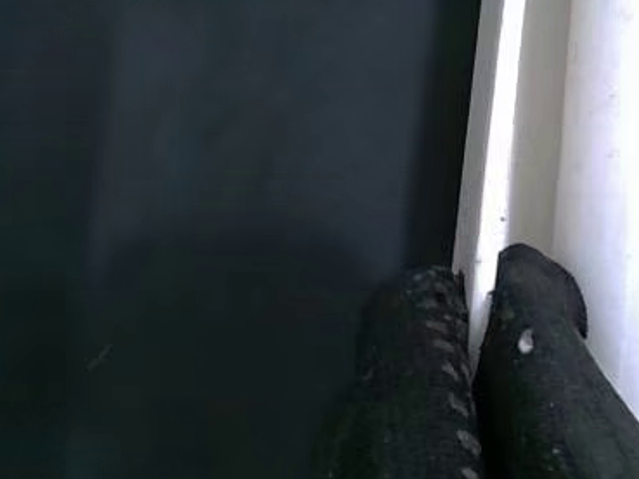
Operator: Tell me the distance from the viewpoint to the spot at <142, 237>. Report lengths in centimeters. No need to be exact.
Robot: 19 cm
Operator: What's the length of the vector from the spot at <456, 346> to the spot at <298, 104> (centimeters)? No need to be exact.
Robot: 13 cm
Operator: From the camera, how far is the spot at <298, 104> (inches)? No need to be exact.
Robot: 8 in
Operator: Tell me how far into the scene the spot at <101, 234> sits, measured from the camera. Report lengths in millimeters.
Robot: 192 mm
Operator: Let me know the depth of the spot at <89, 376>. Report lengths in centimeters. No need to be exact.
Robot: 19 cm
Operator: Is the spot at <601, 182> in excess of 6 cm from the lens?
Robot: yes
